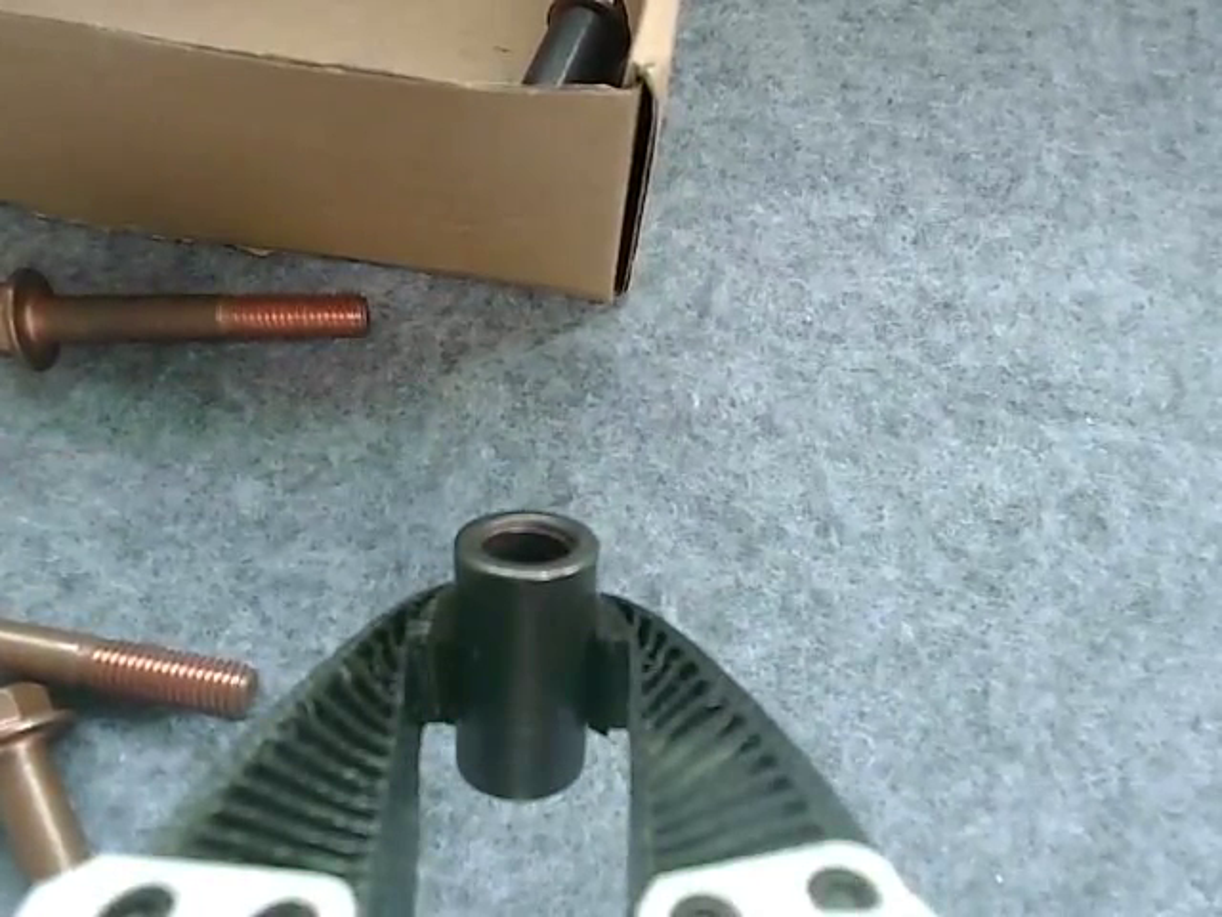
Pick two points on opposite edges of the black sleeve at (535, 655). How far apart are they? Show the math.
Real size ~ 2.1 cm
Edge pixels: (433, 651), (595, 658)
Size in pixels = sqrt((595 - 433)**2 + (658 - 651)**2) = 162 px
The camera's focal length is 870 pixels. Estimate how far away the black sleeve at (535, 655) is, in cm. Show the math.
Depth = focal length * real size / size in pixels = 870 * 2.1 / 162 = 11.3 cm
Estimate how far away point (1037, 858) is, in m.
0.153
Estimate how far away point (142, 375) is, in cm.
18.0
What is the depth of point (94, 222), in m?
0.189
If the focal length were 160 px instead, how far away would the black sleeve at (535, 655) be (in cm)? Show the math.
Depth = focal length * real size / size in pixels = 160 * 2.1 / 162 = 2.1 cm
